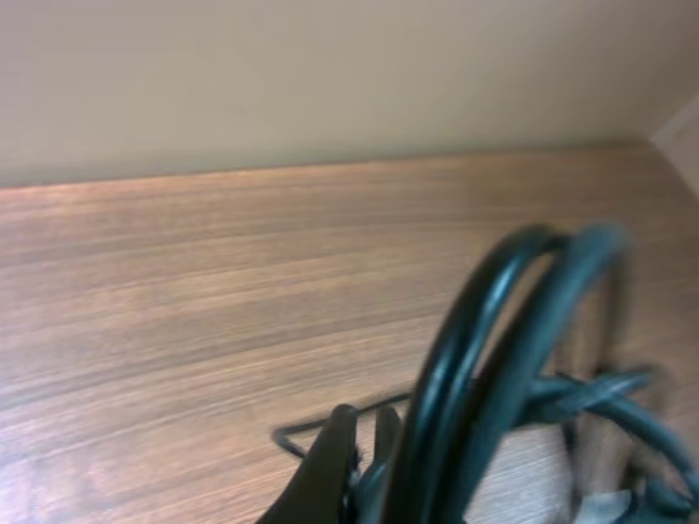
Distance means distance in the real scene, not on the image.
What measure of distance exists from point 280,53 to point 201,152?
154 millimetres

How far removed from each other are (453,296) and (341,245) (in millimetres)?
145

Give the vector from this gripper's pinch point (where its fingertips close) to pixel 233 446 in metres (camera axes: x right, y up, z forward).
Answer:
(-0.103, -0.126, 0.318)

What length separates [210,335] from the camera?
0.462 meters

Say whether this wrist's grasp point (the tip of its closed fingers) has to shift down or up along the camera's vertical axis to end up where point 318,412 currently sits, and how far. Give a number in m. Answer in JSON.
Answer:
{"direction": "down", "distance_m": 0.107}

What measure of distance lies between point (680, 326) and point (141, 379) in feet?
2.136

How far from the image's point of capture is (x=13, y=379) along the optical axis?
1.328 feet

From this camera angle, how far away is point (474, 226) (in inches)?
24.33

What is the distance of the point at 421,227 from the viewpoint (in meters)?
0.596

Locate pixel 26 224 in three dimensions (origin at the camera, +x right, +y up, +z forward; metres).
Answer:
(-0.323, 0.037, 0.482)

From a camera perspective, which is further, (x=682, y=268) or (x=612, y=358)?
(x=682, y=268)

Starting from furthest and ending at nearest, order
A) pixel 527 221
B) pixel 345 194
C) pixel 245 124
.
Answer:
pixel 527 221 → pixel 345 194 → pixel 245 124

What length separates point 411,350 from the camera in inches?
19.71

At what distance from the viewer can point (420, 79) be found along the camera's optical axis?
56.6 centimetres

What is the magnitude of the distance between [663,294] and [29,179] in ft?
2.607

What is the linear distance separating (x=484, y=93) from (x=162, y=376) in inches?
20.22

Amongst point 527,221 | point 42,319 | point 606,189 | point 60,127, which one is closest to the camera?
point 42,319

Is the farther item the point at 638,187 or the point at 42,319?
the point at 638,187

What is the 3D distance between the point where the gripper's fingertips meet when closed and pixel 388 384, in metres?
0.391

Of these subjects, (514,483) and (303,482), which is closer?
(303,482)

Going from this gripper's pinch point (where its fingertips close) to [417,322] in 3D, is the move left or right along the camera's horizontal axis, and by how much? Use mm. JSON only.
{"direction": "right", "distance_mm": 72}

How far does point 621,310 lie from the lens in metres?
0.593

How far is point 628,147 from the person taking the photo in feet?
2.639

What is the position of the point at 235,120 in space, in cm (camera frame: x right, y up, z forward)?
(-12.8, 16.0, 53.6)

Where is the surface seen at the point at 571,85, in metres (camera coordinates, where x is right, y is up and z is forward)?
(0.316, 0.252, 0.655)

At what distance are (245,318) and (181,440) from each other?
127 millimetres

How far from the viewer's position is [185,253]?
504 millimetres
